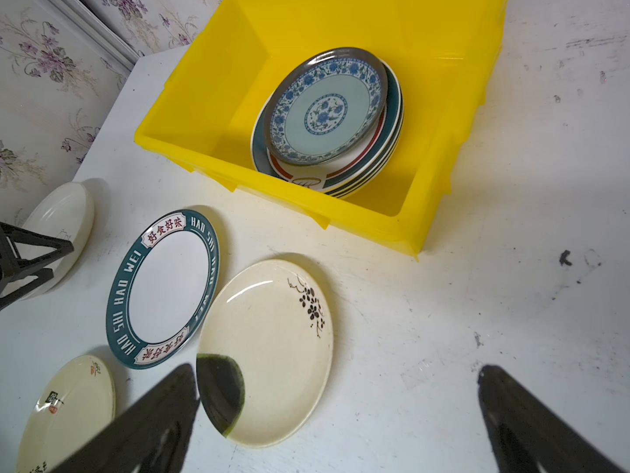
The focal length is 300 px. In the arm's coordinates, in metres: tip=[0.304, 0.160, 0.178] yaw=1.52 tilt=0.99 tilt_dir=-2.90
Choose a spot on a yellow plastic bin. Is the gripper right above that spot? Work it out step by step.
Yellow plastic bin: at (423, 14)
Where the gripper would land: (415, 373)
Offset right in the image ≈ 0.055 m
Offset up in the image ≈ 0.308 m
Image right, in the arm's axes = (cos(yaw), sin(yaw)) = (cos(1.52), sin(1.52)) = (0.051, 0.999)
Image up, in the arm's axes = (-sin(yaw), cos(yaw)) = (-0.999, 0.051)
Move = offset right × image right + offset up × image up = 0.055 × (0.051, 0.999) + 0.308 × (-0.999, 0.051) = (-0.305, 0.071) m
New position = tip + move = (0.304, 0.160) + (-0.305, 0.071) = (-0.001, 0.231) m
Length of the move = √((-0.305)² + 0.071²) = 0.313 m
Lined up (within 0.02 m)? 0.313 ≥ 0.02, so no
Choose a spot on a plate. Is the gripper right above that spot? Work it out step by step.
Plate: at (266, 342)
Where the gripper would land: (415, 373)
Offset right in the image ≈ -0.143 m
Offset up in the image ≈ 0.026 m
Image right, in the arm's axes = (cos(yaw), sin(yaw)) = (cos(1.52), sin(1.52)) = (0.051, 0.999)
Image up, in the arm's axes = (-sin(yaw), cos(yaw)) = (-0.999, 0.051)
Move = offset right × image right + offset up × image up = -0.143 × (0.051, 0.999) + 0.026 × (-0.999, 0.051) = (-0.033, -0.142) m
New position = tip + move = (0.304, 0.160) + (-0.033, -0.142) = (0.271, 0.018) m
Length of the move = √((-0.033)² + (-0.142)²) = 0.146 m
Lined up (within 0.02 m)? 0.146 ≥ 0.02, so no
